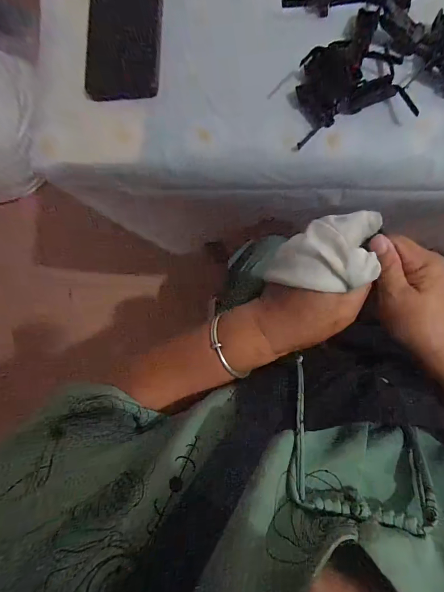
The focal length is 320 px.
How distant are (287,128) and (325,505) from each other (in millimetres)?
349

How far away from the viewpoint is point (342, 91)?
0.33 metres

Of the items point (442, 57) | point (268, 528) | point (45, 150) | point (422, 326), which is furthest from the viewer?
point (45, 150)

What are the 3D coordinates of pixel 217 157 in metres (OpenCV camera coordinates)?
(0.002, -0.134, 0.362)

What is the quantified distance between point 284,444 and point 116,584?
117 mm

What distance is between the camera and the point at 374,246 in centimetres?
25.3

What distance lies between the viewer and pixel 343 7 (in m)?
0.36

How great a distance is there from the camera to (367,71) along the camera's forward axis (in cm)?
34.4

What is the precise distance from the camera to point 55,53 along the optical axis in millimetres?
411

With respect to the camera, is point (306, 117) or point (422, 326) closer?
point (422, 326)

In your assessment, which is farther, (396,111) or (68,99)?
(68,99)

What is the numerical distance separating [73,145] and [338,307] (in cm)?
33.1

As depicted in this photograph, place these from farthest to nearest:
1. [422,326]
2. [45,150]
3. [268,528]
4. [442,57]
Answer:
[45,150], [442,57], [422,326], [268,528]

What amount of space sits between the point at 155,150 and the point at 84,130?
84 millimetres

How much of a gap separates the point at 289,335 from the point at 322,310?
3.2 centimetres

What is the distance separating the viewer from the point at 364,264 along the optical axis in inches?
8.36

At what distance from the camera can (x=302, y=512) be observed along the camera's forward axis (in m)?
0.16

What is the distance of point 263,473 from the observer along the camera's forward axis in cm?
17.8

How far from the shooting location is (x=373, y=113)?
335 mm

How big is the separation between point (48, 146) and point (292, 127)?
0.849 feet

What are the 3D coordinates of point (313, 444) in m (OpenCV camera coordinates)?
(0.066, 0.108, 0.202)

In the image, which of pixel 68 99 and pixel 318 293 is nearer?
pixel 318 293

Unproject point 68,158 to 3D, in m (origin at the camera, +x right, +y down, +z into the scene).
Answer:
(-0.152, -0.134, 0.391)
